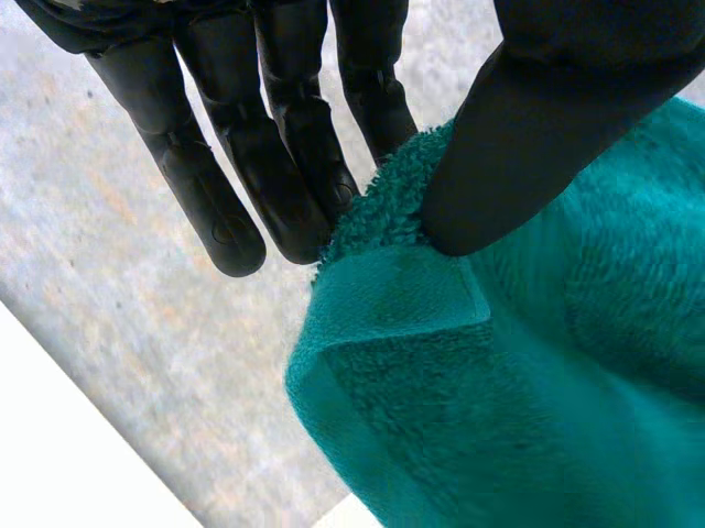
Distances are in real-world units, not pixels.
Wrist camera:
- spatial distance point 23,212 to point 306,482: 24 inches
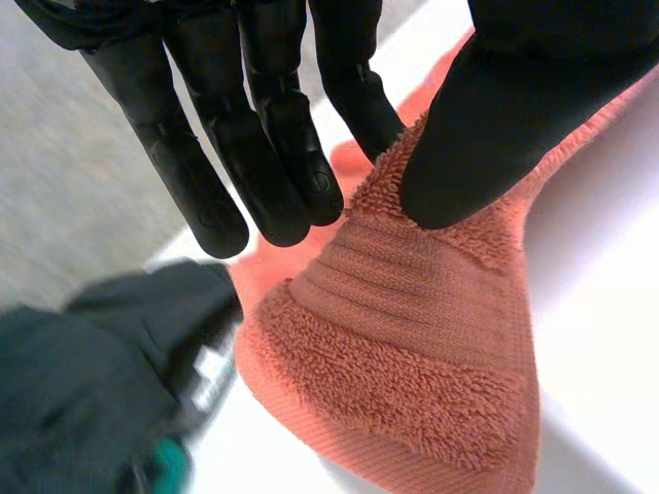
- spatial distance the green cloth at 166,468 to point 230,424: 2 inches
